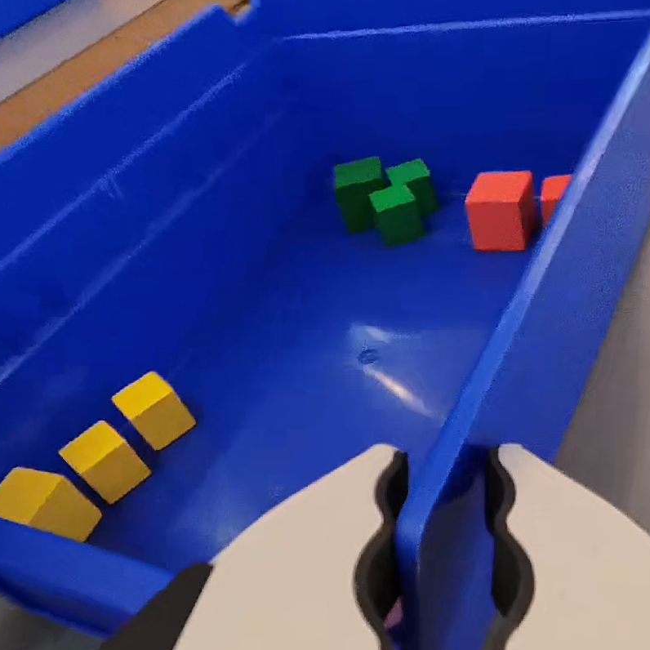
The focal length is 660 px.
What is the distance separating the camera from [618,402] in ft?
0.761

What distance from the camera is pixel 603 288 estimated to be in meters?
0.216

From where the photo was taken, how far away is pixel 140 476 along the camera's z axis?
27.3cm

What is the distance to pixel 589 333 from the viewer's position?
0.210m

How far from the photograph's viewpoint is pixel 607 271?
0.220 metres

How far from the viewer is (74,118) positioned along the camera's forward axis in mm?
302

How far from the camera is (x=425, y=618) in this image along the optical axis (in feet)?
0.390

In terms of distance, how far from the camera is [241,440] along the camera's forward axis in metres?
0.279
